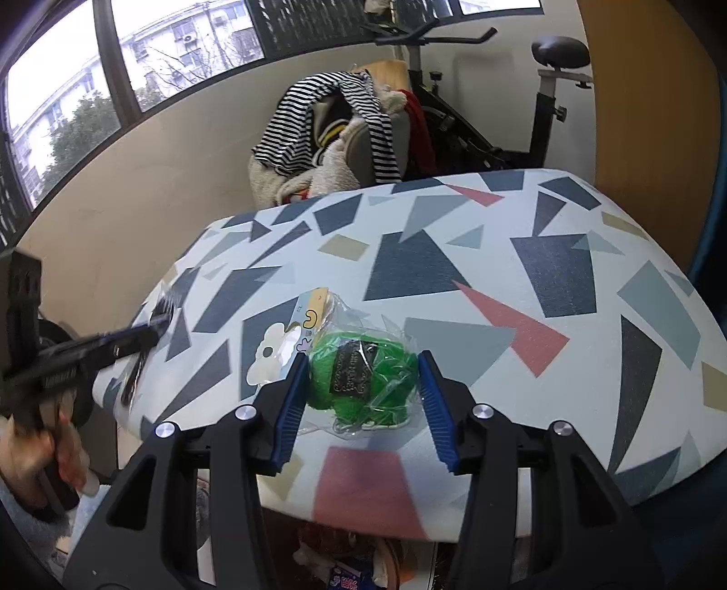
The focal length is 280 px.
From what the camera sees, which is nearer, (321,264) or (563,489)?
(563,489)

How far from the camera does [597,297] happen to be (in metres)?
0.213

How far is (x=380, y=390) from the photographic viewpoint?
112mm

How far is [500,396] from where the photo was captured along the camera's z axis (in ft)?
0.610

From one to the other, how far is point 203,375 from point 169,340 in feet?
0.454

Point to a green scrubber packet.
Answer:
(364, 377)

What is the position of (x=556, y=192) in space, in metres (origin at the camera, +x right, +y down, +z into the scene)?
(0.335, -0.172, 0.381)

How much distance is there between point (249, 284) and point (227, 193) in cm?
88.3

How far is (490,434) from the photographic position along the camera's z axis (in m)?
0.067

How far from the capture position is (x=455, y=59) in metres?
0.930

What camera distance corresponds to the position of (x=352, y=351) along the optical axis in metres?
0.117

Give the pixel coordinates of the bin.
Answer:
(350, 579)

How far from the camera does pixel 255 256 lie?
19.02 inches

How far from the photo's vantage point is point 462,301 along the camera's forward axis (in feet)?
0.885

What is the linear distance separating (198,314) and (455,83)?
55.94 inches

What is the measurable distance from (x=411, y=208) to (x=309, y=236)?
182mm

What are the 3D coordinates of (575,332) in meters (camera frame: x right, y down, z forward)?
(0.191, 0.038, 0.199)

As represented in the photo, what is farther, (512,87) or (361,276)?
(512,87)

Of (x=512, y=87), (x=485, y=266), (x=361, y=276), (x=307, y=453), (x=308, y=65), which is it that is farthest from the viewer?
(x=308, y=65)
